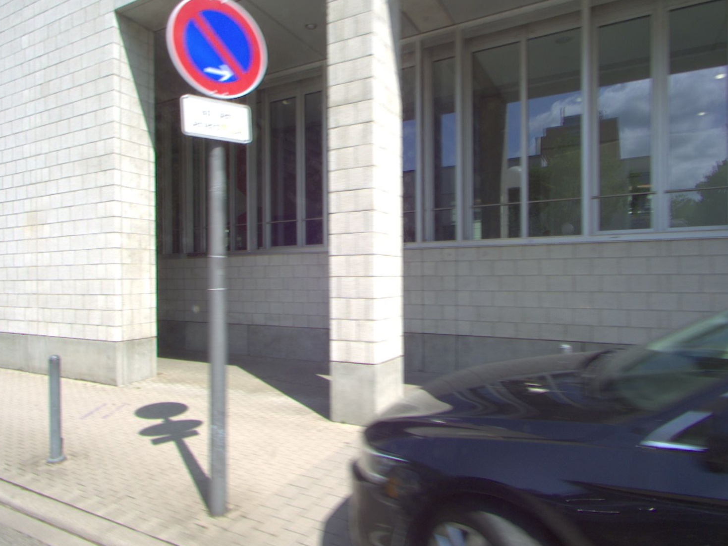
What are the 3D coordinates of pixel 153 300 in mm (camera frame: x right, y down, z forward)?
(-2988, 378, 6787)

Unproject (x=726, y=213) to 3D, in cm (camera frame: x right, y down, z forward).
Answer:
(485, -76, 673)

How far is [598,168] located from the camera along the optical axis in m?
6.47

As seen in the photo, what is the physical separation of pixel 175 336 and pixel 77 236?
3.24 m

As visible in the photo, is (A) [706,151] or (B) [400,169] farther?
(A) [706,151]

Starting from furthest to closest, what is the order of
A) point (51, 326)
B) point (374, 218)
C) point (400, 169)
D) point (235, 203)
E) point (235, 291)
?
1. point (235, 203)
2. point (235, 291)
3. point (51, 326)
4. point (400, 169)
5. point (374, 218)

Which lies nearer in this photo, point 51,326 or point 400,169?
point 400,169

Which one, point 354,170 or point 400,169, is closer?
point 354,170

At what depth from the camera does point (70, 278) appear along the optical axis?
6.79 meters

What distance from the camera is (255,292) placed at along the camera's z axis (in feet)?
28.0

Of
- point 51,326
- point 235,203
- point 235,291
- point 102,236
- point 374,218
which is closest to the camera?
point 374,218

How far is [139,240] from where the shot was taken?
21.7ft

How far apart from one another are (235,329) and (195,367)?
52.6 inches

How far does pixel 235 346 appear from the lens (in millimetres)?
8779

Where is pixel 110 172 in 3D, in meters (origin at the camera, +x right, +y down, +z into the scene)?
(-3.37, -1.28, 6.34)

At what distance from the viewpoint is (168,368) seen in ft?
24.3

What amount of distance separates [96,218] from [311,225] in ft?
13.2

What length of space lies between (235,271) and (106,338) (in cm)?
273

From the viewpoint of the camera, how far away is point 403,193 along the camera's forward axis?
5.08 m

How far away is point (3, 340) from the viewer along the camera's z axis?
7.62 m

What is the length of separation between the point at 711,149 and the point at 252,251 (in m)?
6.98

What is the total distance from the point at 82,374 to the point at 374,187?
5.00m

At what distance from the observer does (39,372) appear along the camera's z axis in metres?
7.11
